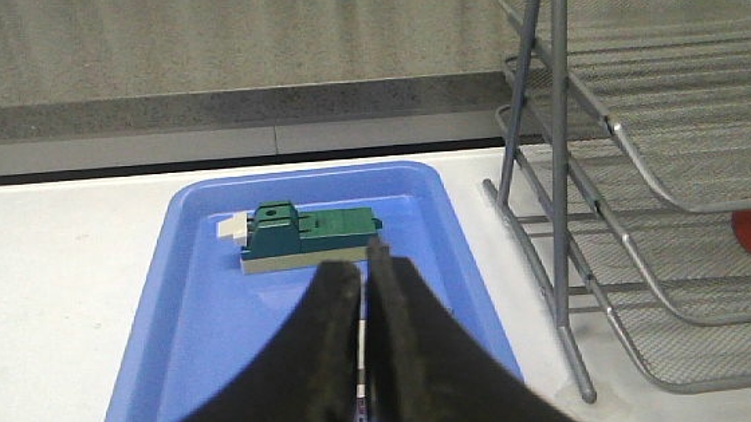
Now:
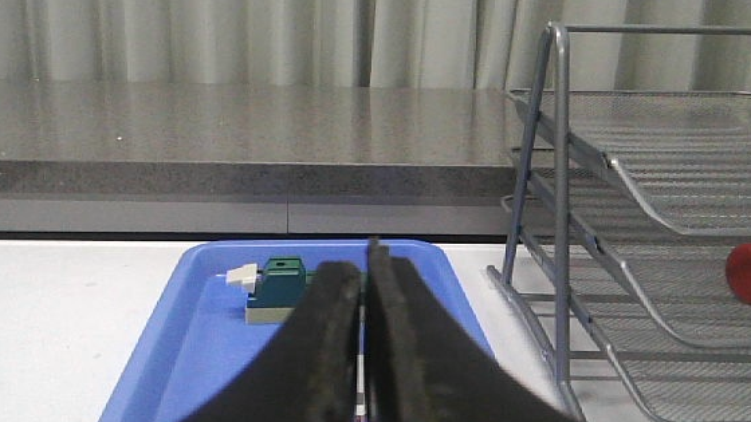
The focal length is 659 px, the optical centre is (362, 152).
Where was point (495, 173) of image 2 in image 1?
[488, 78]
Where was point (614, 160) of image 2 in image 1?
[617, 123]
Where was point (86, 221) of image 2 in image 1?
[67, 161]
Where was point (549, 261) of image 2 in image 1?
[547, 199]
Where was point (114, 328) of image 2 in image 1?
[111, 290]
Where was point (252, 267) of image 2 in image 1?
[242, 216]
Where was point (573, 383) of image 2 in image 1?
[572, 322]
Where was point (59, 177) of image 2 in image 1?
[30, 121]
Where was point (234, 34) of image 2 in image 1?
out of view
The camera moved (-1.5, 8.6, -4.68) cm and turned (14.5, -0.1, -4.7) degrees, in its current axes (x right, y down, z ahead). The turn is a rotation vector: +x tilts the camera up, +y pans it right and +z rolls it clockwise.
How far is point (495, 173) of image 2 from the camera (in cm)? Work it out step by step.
In image 1: (488, 78)
Lens distortion: small
With the camera's turn undone = (488, 78) rotated by (-14.5, 0.1, 4.7) degrees = (489, 256)
Disparity in y = 256 − 173 = 83 px
Pixels from centre = 256 − 152 = 104 px
Depth = (focal length × move down − pixels from centre × move ahead) / disparity = (659 × 8.6 − 104 × (-4.68)) / 83 = (5667.4 − (-486.72)) / 83 = 6154.12 / 83 = 74.1 cm
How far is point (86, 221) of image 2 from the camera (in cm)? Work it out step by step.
In image 1: (67, 161)
Lens distortion: small
With the camera's turn undone = (67, 161) rotated by (-14.5, 0.1, 4.7) degrees = (52, 306)
Disparity in y = 306 − 221 = 85 px
Pixels from centre = 306 − 152 = 154 px
Depth = (focal length × move down − pixels from centre × move ahead) / disparity = (659 × 8.6 − 154 × (-4.68)) / 85 = (5667.4 − (-720.72)) / 85 = 6388.12 / 85 = 75.2 cm
